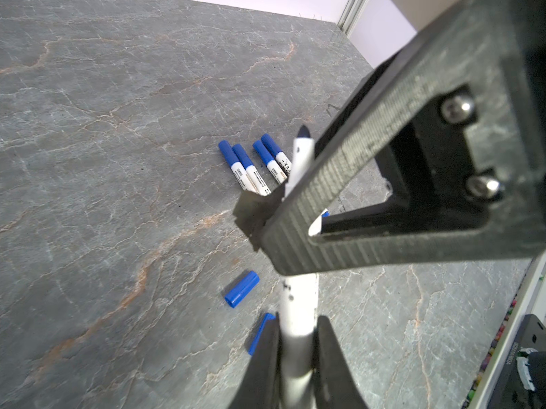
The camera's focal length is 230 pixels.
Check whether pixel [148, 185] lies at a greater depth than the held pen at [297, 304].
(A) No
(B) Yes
(B)
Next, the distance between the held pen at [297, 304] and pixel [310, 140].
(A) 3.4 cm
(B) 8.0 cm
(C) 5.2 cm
(C)
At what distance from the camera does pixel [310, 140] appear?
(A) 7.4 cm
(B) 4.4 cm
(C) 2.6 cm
(A)
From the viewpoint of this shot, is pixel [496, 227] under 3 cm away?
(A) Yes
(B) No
(B)
